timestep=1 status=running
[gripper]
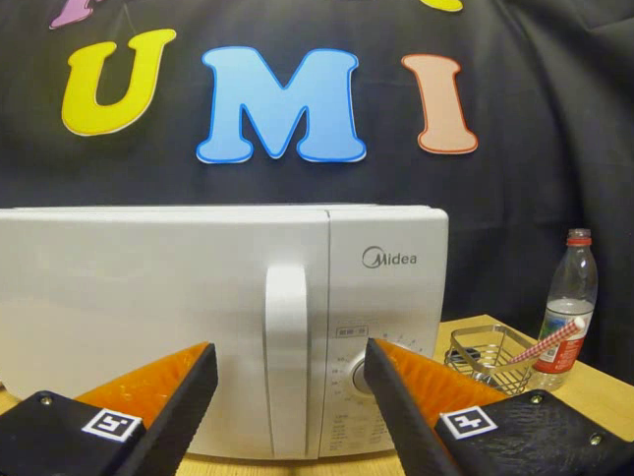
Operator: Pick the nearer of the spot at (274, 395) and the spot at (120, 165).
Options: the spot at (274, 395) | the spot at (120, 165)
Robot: the spot at (274, 395)
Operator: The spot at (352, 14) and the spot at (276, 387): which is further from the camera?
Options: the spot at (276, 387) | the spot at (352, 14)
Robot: the spot at (352, 14)
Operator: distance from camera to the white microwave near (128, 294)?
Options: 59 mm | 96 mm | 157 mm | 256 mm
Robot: 157 mm
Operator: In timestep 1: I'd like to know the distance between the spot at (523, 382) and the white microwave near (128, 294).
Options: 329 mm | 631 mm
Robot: 329 mm
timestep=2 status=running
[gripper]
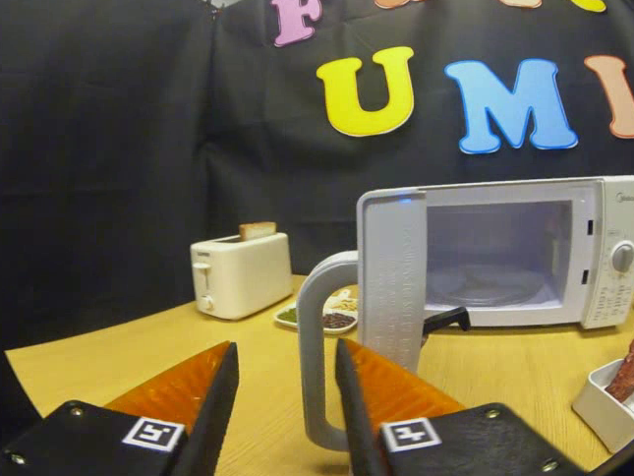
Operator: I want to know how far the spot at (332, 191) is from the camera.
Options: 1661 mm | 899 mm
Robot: 899 mm
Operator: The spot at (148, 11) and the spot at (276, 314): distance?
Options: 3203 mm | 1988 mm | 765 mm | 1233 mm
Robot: 1233 mm
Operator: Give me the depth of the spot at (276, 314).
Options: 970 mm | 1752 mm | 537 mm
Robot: 537 mm
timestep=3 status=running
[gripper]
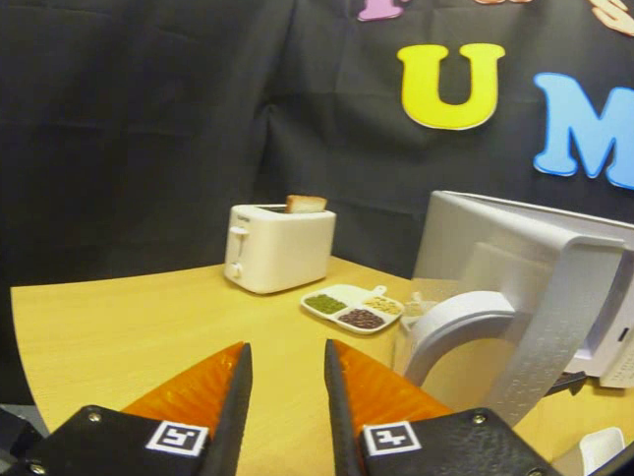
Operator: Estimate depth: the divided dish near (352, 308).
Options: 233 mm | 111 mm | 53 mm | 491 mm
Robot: 491 mm
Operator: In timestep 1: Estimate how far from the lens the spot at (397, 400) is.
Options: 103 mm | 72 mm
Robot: 103 mm
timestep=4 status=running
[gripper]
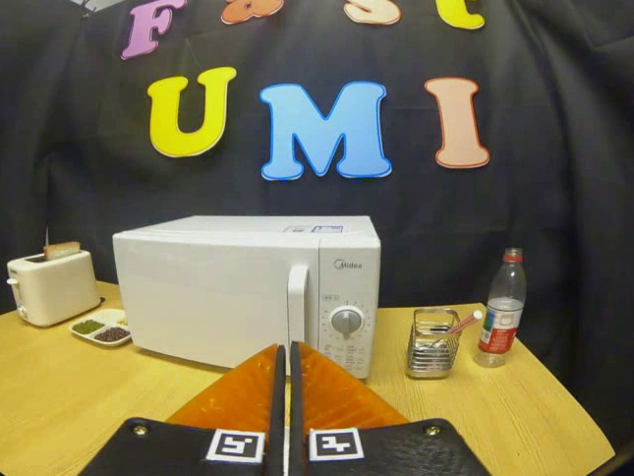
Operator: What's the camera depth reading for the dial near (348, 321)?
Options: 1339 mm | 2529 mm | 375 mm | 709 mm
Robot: 375 mm
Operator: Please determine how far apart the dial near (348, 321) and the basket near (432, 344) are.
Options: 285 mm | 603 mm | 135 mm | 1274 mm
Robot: 135 mm
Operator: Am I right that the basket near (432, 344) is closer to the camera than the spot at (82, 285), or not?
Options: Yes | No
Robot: Yes
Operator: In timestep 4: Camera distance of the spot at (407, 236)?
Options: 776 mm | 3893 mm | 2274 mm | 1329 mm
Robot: 776 mm
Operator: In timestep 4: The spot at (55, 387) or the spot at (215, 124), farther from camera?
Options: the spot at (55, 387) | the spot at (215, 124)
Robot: the spot at (215, 124)
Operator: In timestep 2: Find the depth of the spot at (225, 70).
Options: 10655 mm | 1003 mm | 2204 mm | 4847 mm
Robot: 1003 mm
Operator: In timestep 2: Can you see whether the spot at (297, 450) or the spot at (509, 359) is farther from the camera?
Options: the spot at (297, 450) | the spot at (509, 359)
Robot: the spot at (509, 359)
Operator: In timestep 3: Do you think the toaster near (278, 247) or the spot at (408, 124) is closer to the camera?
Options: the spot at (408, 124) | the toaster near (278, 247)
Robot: the toaster near (278, 247)
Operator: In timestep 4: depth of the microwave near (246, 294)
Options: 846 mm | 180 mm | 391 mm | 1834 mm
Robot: 391 mm
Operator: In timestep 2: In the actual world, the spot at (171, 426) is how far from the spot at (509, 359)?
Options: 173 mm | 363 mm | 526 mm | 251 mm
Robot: 363 mm
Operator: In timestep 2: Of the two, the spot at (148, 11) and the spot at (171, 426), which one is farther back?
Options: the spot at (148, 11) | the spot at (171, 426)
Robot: the spot at (148, 11)
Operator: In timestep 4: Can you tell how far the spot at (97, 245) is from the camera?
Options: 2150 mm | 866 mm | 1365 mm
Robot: 866 mm
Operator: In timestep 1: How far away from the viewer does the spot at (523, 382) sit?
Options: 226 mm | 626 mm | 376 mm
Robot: 226 mm
